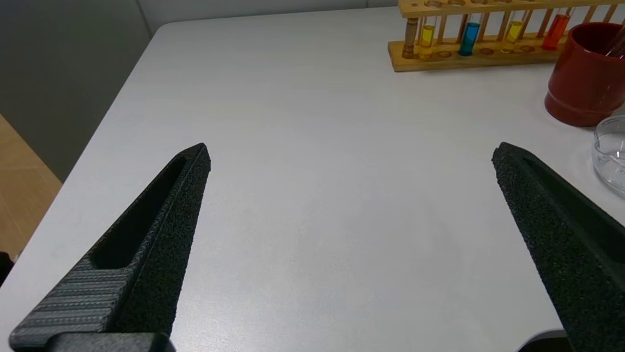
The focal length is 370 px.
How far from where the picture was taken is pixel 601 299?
0.239 feet

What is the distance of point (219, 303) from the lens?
0.30 metres

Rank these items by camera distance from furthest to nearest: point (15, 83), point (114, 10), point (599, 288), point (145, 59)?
point (15, 83) > point (114, 10) > point (145, 59) > point (599, 288)

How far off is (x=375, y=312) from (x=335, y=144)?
19.0 cm

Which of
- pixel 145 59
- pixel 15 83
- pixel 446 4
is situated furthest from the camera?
pixel 15 83

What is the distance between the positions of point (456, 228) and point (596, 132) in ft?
0.61

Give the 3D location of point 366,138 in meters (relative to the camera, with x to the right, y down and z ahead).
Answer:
(0.060, -0.042, 0.411)

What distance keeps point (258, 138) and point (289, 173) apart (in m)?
0.07

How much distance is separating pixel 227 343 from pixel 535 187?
25.1 cm

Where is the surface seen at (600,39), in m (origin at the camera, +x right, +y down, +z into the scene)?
(0.317, -0.150, 0.386)

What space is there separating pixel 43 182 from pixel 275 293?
183.4cm

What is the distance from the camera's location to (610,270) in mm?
71

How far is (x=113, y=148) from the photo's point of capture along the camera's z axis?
43.9cm

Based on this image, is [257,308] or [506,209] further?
[506,209]

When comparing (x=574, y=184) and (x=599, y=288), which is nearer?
(x=599, y=288)

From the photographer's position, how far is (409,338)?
0.884 ft

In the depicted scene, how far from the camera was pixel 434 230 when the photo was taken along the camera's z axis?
327mm

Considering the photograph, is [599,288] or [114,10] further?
[114,10]

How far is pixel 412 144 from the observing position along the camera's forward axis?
15.67 inches

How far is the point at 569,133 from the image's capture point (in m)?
0.39

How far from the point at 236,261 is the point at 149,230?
0.25m

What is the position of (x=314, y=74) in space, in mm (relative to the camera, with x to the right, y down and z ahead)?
(3, -139, 503)

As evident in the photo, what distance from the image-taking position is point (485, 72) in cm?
47.3
